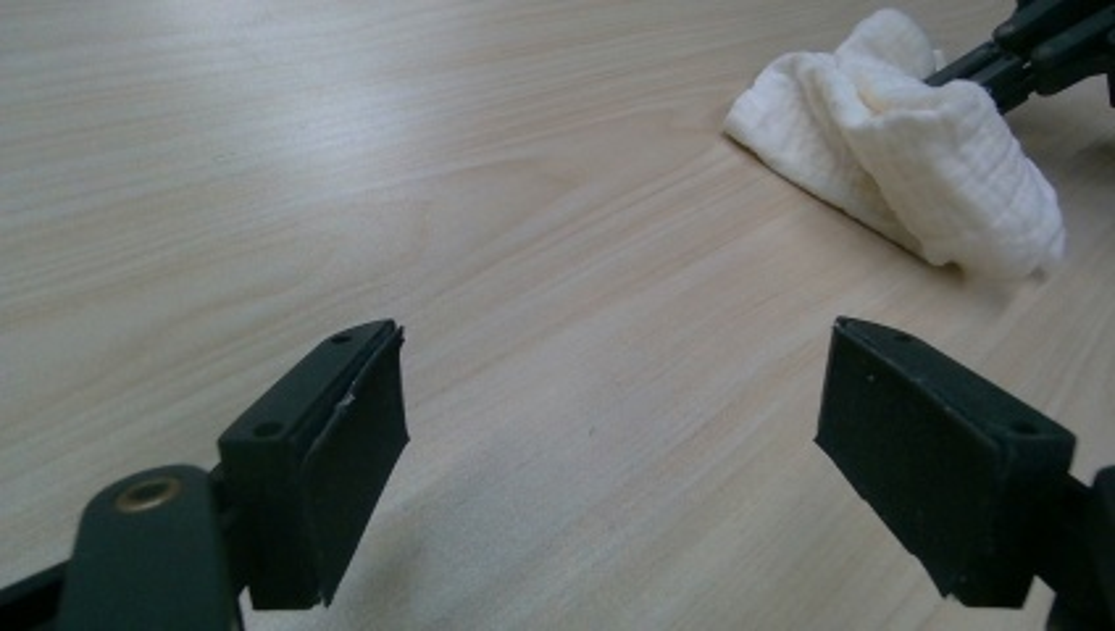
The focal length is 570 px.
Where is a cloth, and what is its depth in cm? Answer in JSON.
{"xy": [908, 145], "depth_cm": 20.2}
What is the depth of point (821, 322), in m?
0.191
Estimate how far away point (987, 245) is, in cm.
20.3
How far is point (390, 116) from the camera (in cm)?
21.5
